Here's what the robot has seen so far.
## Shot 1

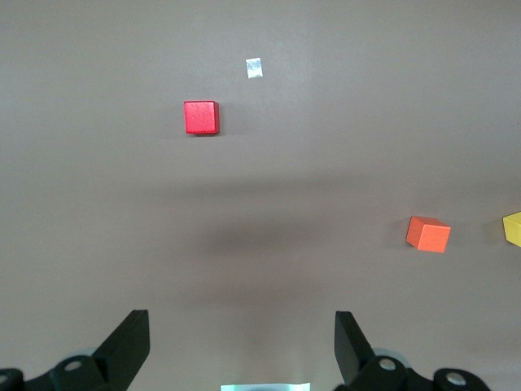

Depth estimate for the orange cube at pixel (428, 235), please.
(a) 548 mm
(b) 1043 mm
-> a
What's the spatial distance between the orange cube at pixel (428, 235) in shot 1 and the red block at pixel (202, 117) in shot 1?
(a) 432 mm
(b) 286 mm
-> a
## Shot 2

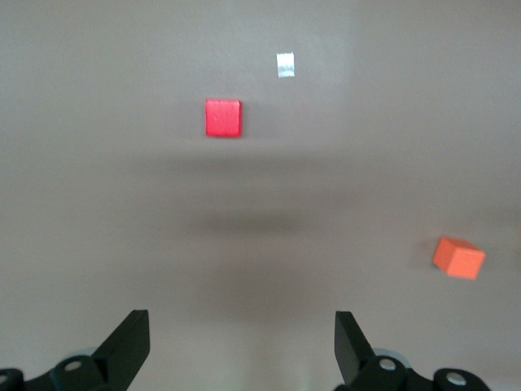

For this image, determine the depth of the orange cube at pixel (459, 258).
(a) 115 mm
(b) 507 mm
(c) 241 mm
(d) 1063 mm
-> b
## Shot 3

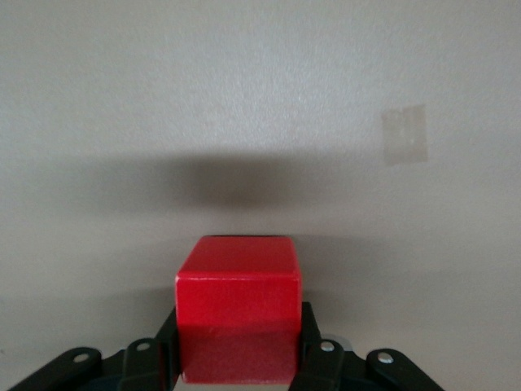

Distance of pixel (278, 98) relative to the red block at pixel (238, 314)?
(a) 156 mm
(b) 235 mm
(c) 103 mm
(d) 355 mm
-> c
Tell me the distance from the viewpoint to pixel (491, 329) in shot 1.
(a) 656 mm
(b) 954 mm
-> a
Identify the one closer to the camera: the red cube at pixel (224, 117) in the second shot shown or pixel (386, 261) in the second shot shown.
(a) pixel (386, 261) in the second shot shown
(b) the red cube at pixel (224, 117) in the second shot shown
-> b
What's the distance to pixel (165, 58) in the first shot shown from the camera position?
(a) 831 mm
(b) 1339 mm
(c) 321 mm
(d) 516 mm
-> d
